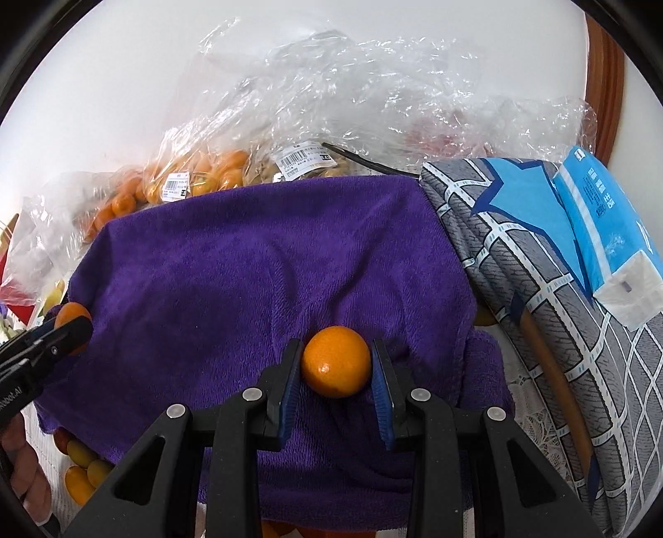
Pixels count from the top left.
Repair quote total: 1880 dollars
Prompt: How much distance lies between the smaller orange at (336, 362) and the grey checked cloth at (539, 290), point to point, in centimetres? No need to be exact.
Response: around 10 cm

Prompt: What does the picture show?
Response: A black two-jawed gripper is around a small orange fruit over a purple cloth, with bagged fruit, a patterned grey fabric and a blue packet nearby.

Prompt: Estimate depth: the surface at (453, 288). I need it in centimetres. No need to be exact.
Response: around 12 cm

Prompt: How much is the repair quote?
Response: 1880 dollars

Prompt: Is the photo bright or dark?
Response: Bright

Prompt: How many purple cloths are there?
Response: Just one

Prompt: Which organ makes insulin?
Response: The pancreas

